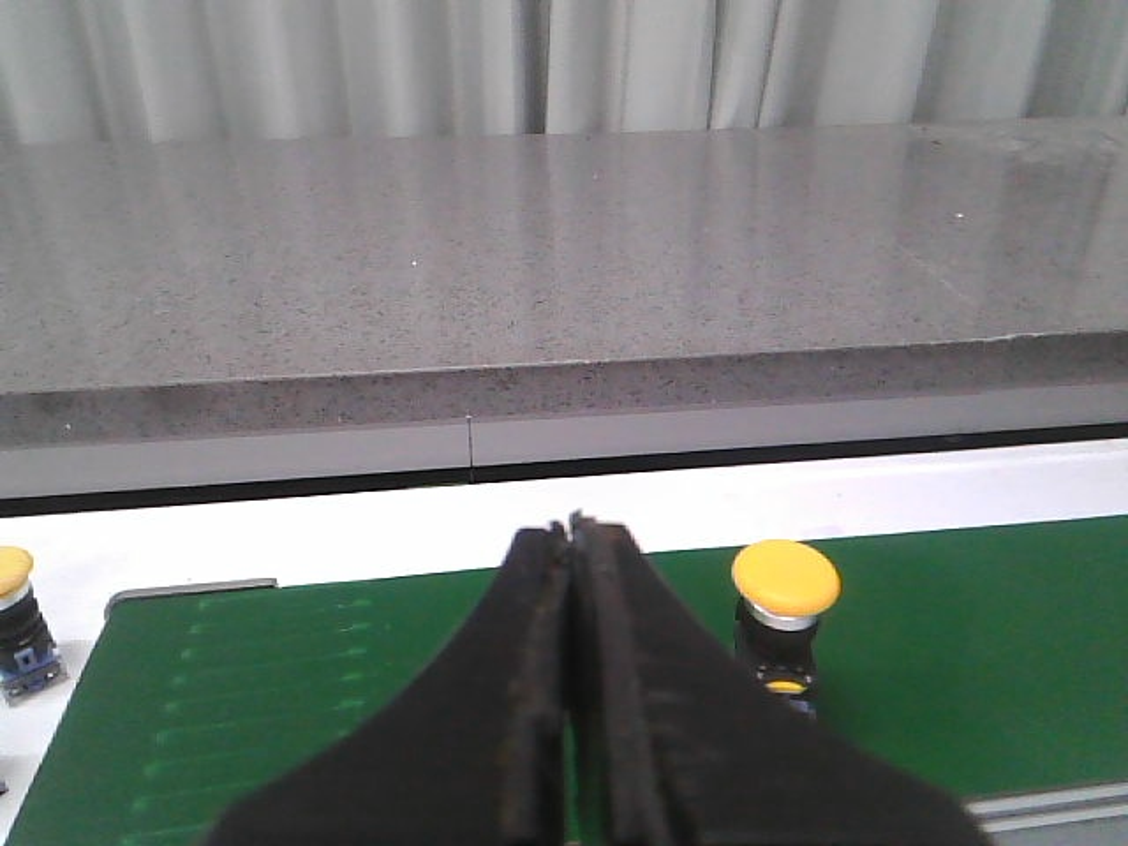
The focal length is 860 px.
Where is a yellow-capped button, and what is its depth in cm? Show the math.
Pixel: (785, 577)
Opposite edges: (734, 578), (839, 578)
Span in pixels = 839 − 734 = 105 px
Physical span ≈ 4.0 cm
Depth = focal length × physical span / span in pixels = 860 × 4.0 / 105 = 32.8 cm
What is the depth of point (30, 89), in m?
1.009
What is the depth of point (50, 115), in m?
1.034
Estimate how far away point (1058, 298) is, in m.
0.653
